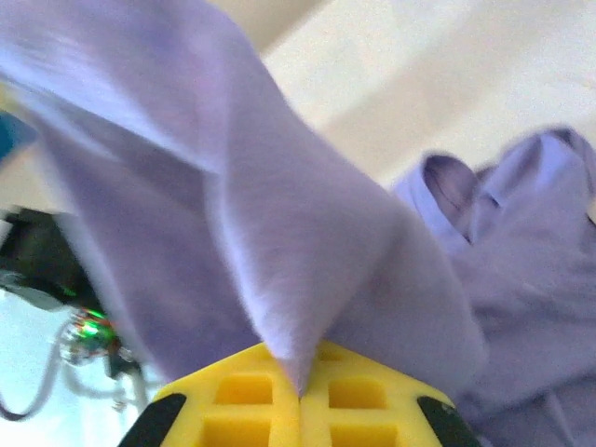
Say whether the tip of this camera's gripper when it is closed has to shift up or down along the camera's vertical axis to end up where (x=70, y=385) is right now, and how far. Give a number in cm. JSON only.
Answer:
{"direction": "down", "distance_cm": 15.6}

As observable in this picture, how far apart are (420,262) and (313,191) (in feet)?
0.13

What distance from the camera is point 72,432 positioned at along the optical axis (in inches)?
15.22

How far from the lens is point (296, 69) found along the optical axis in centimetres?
52.9

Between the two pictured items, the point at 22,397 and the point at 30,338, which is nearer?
the point at 22,397

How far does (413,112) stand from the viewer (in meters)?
0.37

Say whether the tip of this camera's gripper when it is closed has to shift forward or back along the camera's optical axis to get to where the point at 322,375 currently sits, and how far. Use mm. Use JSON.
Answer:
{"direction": "back", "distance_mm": 23}

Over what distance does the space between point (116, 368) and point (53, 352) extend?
151 millimetres

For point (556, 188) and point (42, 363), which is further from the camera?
point (42, 363)

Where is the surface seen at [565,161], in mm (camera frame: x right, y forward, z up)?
(155, 208, 36)

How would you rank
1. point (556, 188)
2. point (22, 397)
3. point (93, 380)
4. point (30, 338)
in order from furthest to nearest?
1. point (30, 338)
2. point (22, 397)
3. point (93, 380)
4. point (556, 188)

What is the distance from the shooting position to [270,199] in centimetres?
7.2

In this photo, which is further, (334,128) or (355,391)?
(334,128)

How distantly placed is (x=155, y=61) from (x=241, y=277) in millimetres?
46

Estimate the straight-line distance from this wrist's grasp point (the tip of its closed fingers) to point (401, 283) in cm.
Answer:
3.2

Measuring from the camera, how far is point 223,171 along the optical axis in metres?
0.07

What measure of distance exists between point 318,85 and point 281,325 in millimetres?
459

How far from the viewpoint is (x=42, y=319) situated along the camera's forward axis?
52.7cm

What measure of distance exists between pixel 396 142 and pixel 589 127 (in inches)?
6.00

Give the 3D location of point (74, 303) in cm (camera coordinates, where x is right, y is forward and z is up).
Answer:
(-23.2, 38.1, -8.4)

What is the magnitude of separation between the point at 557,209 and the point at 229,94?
7.85 inches

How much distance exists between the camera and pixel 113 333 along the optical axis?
41.8cm

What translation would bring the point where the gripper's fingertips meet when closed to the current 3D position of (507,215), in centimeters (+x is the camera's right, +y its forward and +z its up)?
(12.2, 11.9, 3.8)

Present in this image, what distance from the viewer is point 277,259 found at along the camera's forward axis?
0.07 metres

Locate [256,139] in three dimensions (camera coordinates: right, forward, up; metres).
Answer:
(-0.008, 0.072, 0.017)

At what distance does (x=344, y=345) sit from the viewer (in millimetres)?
94

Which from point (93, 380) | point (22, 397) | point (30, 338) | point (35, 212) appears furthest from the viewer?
point (30, 338)
